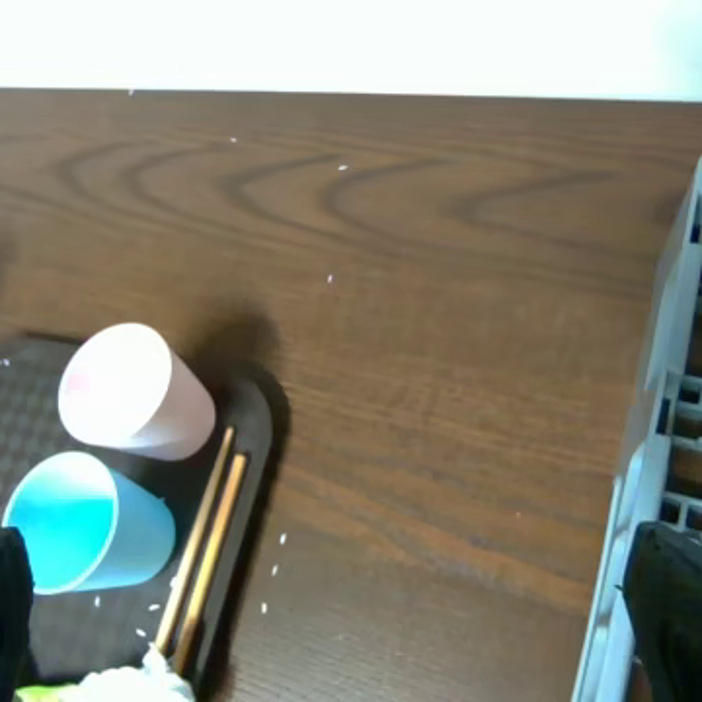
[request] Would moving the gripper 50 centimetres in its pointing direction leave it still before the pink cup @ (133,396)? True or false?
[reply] False.
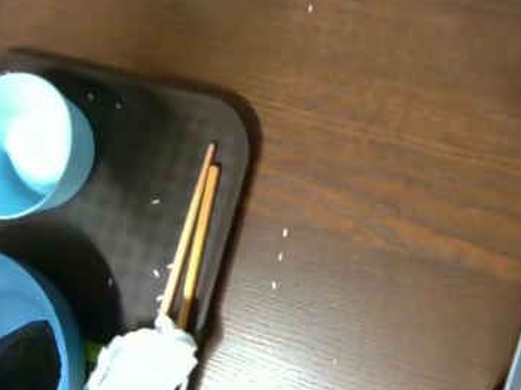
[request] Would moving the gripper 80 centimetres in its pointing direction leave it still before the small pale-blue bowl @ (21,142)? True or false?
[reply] False.
